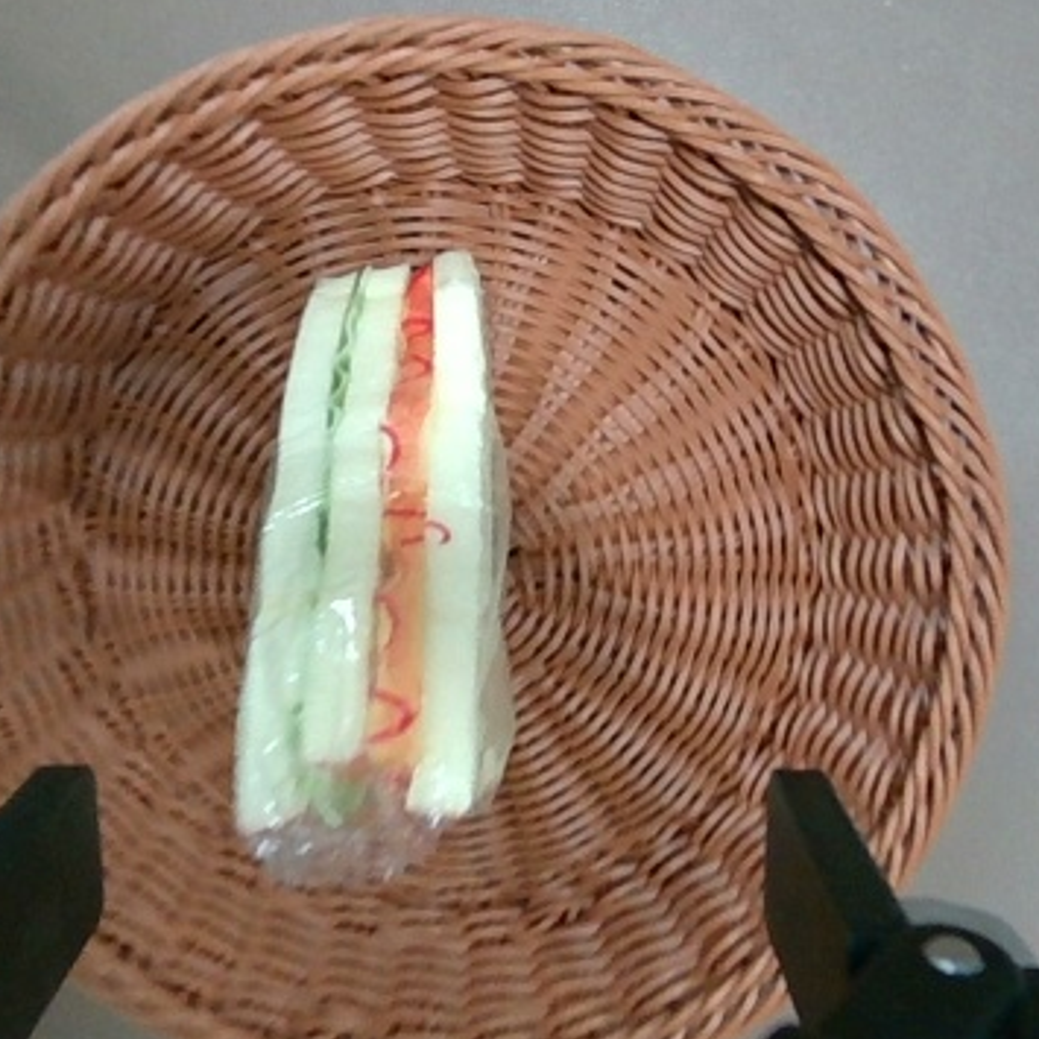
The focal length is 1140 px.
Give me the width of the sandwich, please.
~56mm.
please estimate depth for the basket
~329mm.
